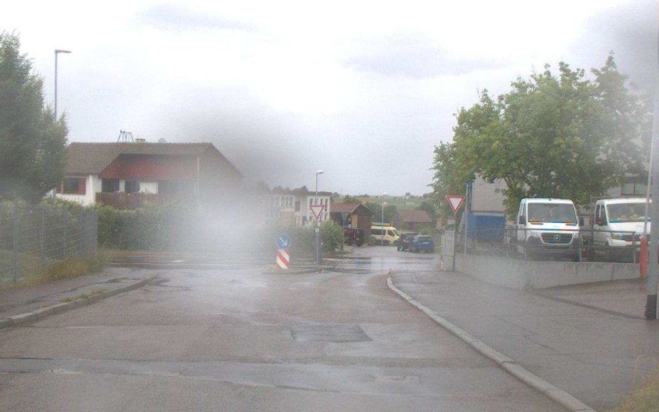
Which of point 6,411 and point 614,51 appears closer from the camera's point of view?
point 6,411

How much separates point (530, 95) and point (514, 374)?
31021mm

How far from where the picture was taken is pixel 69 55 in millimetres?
44359

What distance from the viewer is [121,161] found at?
7677 cm

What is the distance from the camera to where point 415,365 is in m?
11.0

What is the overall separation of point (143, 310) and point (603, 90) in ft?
94.5

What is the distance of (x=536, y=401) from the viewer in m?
8.30

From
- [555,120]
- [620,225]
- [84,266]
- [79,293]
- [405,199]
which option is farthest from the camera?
[405,199]

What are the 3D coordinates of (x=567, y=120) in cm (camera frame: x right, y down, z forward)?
(1019, -347, 3803)

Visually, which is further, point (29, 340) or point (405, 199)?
point (405, 199)

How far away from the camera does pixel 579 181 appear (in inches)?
1491

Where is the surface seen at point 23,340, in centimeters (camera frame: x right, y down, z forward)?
(-459, 194, 1329)

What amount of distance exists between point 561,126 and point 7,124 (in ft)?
71.9

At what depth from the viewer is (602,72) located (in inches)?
1622

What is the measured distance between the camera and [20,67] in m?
28.1

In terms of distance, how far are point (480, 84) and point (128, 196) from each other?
4188 centimetres

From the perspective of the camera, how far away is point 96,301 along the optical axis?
68.5 ft

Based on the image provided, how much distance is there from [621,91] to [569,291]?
678 inches

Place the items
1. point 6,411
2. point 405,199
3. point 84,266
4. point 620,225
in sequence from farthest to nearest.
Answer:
point 405,199, point 620,225, point 84,266, point 6,411

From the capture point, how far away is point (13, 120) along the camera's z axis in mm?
27706

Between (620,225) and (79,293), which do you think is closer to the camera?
(79,293)

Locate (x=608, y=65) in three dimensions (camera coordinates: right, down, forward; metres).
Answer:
(12.41, -5.96, 39.52)

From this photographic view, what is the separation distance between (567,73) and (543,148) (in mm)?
5516
